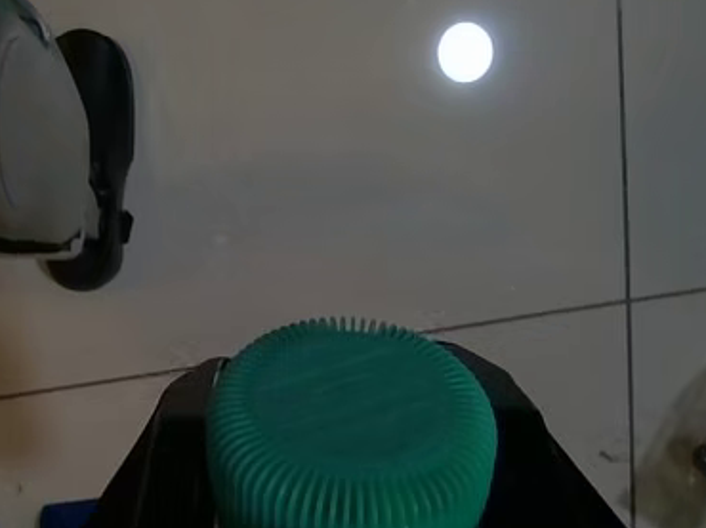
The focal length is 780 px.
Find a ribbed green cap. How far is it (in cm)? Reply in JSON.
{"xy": [352, 441], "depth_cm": 6.7}
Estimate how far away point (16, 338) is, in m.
0.628
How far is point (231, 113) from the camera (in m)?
0.611
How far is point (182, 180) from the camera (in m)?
0.618
